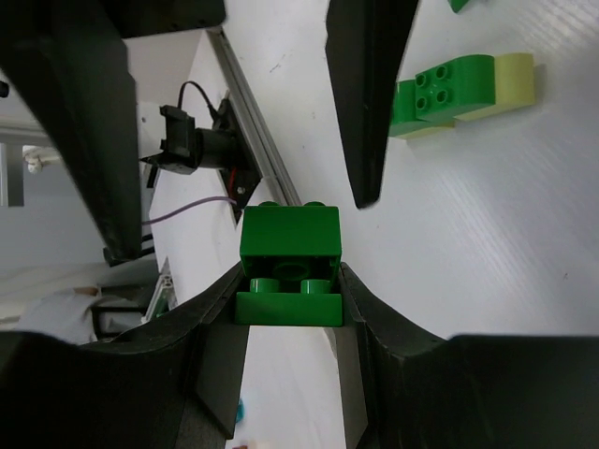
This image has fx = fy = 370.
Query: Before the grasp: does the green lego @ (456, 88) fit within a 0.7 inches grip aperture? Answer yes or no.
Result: no
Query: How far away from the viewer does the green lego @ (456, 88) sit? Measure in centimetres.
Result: 23.5
